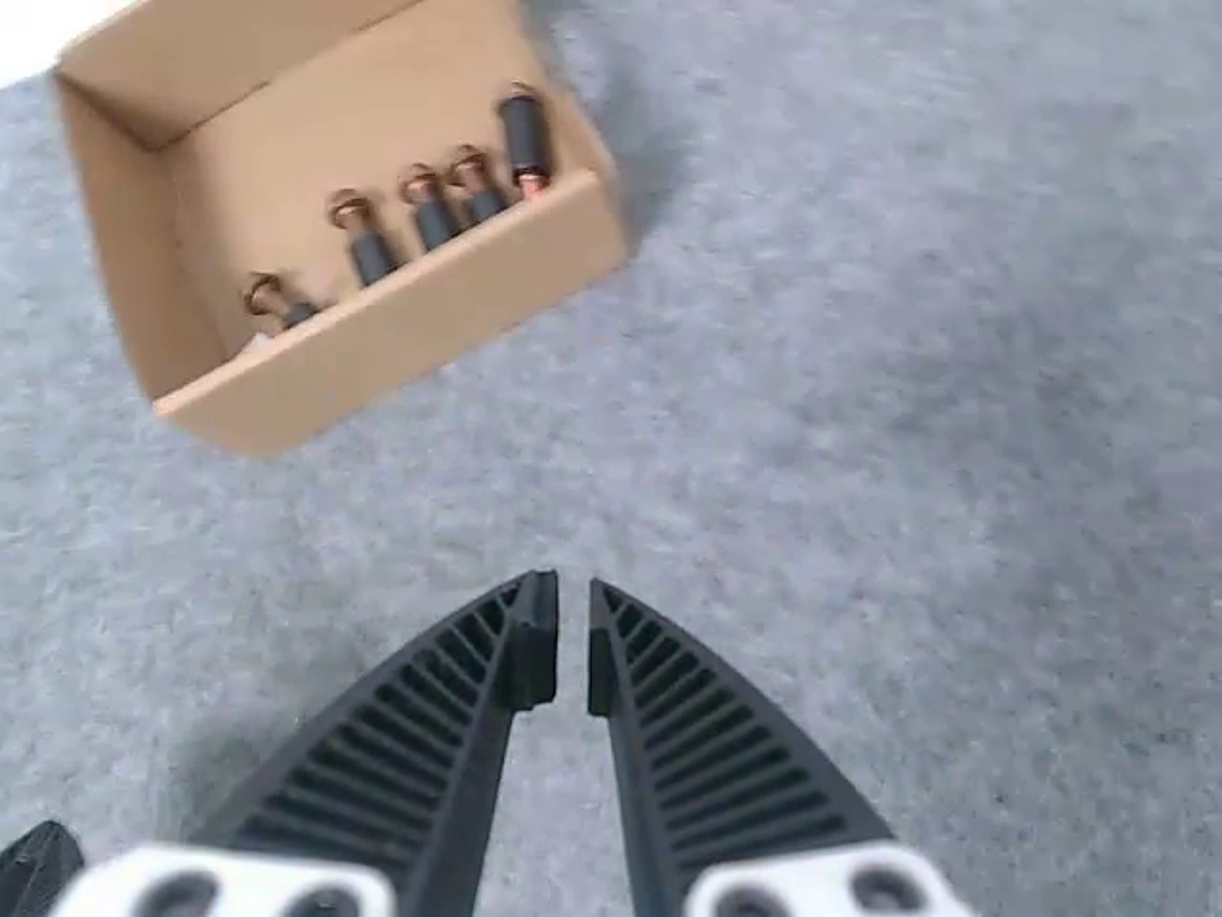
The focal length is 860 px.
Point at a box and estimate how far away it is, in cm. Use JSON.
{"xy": [218, 115], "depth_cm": 42.7}
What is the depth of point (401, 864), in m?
0.08
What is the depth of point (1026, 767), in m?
0.30
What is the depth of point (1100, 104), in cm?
34.7
